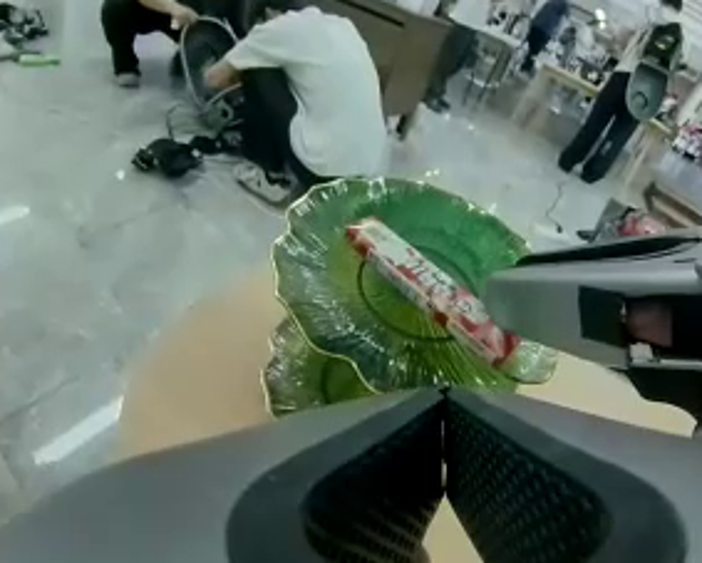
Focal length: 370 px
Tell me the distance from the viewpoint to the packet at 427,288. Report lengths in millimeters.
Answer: 201
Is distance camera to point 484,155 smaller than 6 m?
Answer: yep
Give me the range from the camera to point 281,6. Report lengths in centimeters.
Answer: 117.8
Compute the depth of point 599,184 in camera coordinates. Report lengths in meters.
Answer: 2.624
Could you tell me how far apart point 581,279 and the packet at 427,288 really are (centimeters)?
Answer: 9.6
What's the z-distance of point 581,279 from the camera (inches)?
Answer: 4.4
